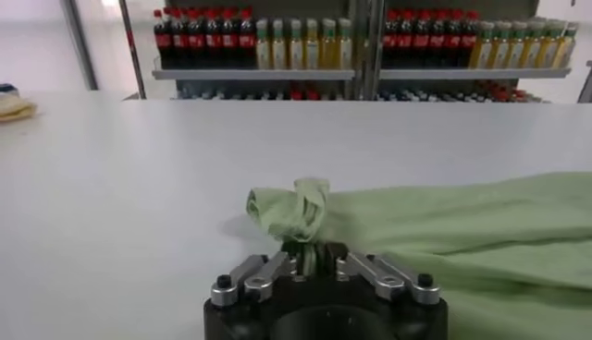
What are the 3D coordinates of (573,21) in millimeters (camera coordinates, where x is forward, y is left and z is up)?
(1368, -1252, 690)

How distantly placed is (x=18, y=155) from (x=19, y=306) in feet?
0.925

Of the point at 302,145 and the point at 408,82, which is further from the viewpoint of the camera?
the point at 408,82

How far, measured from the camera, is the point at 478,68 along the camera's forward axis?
4.540ft

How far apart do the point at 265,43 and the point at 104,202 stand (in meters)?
1.192

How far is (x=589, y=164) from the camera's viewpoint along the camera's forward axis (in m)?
0.375

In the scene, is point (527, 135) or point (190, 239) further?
point (527, 135)

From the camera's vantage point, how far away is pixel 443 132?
18.54 inches

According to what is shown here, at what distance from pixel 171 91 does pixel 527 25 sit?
70.00 inches

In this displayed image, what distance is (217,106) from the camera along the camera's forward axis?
1.898ft

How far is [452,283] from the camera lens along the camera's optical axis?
23.5 centimetres

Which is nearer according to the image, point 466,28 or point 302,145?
point 302,145

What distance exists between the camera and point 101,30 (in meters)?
1.891

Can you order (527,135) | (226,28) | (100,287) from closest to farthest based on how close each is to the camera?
(100,287), (527,135), (226,28)

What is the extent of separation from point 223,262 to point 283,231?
5.2cm

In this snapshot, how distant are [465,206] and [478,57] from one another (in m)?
1.391

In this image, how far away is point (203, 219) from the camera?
0.899 feet

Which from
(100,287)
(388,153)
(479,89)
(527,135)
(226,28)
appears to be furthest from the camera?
(479,89)

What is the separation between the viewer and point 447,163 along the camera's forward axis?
0.378m

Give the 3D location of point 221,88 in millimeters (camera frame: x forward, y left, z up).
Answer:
(1613, 395, 459)

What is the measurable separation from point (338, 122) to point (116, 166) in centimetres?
32.8

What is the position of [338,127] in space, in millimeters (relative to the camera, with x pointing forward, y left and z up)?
(484, -67, 76)

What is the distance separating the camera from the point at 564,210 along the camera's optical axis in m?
0.285
